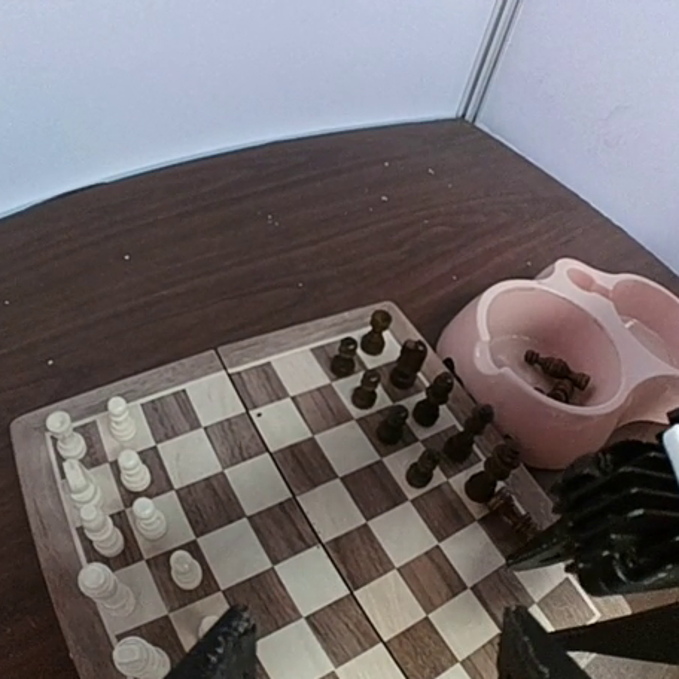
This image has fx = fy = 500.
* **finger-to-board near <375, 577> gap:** 165 mm
